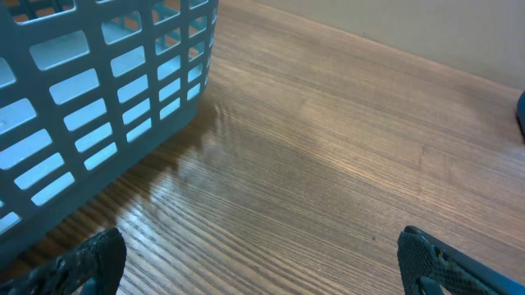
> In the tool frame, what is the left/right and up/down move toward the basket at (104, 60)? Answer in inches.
3.6 inches to the left; 2.0 inches up
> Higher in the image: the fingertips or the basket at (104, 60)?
the basket at (104, 60)
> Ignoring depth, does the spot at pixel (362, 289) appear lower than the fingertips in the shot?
yes
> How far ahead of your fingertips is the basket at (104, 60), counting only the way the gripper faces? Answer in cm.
~8.8 centimetres
